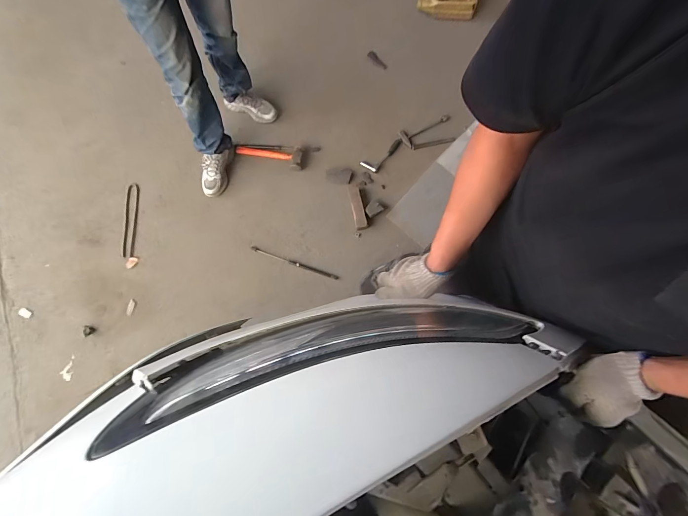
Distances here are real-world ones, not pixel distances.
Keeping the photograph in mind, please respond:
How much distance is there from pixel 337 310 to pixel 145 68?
1869 mm

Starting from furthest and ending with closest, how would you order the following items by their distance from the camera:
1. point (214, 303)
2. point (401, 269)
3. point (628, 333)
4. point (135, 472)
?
point (214, 303), point (401, 269), point (135, 472), point (628, 333)

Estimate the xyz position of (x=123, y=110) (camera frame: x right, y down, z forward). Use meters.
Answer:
(-1.131, -0.756, 1.586)

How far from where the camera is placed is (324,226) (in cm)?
137.7

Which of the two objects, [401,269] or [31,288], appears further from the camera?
[31,288]

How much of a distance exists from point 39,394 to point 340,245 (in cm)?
132.7

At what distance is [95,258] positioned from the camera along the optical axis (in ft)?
4.435

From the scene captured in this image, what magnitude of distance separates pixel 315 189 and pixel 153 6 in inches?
30.87

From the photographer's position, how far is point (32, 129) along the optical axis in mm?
1510

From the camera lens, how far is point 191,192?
4.523 ft

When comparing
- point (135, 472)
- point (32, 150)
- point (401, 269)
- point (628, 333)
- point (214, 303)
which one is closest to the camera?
point (628, 333)

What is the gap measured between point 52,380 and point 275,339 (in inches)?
54.88

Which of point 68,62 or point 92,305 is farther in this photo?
point 68,62

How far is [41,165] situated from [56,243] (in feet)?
1.403

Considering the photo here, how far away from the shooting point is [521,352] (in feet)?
1.288

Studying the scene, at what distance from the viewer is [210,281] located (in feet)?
4.236

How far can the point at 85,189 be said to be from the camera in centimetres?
143.7

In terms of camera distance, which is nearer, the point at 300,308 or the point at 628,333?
the point at 628,333

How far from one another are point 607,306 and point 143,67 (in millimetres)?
2115

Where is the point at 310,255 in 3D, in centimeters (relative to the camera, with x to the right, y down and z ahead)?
(-14.7, -1.0, 134.1)

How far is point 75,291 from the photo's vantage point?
131.7 centimetres

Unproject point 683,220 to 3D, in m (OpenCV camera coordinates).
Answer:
(0.232, -0.026, 0.211)

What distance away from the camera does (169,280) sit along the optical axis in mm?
1307
